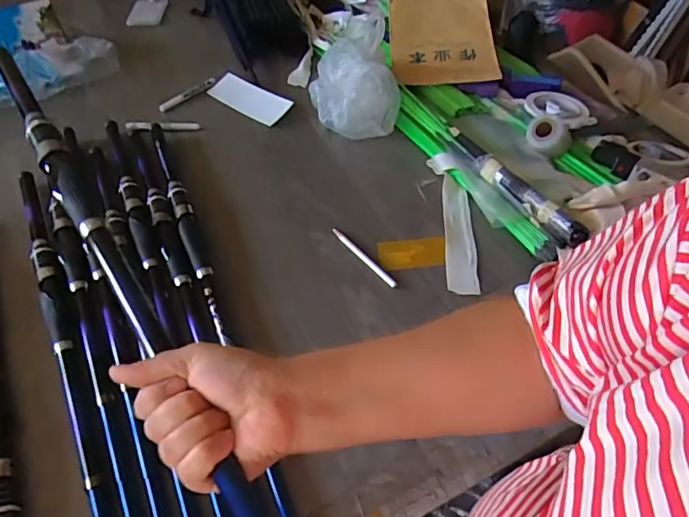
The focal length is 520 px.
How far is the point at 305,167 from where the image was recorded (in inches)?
32.49

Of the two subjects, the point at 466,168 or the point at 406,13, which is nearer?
the point at 466,168

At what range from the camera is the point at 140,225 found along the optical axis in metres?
0.710

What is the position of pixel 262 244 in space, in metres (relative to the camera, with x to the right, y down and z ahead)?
(-0.110, -0.019, 0.708)

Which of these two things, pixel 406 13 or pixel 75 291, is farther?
pixel 406 13

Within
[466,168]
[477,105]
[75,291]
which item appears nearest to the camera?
[75,291]

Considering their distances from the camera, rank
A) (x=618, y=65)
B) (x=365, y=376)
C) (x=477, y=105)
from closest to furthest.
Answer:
(x=365, y=376)
(x=477, y=105)
(x=618, y=65)

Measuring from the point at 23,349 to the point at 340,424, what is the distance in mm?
456

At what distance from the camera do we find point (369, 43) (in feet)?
2.903

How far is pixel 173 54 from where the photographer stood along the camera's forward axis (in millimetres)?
1063

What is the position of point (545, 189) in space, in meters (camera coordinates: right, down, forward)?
(0.277, -0.095, 0.708)

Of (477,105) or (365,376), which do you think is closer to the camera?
(365,376)

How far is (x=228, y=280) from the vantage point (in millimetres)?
659

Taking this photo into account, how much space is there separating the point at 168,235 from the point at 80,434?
0.870 ft

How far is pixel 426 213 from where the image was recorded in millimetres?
749

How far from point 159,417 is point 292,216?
457mm

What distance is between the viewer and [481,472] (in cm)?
50.6

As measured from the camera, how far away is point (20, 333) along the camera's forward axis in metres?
0.621

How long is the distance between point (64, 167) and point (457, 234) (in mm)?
466

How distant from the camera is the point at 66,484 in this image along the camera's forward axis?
1.647ft

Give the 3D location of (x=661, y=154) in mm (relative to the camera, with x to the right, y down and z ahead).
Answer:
(486, -160, 782)

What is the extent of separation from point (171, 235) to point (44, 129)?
0.219 meters

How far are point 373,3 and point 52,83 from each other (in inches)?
25.98
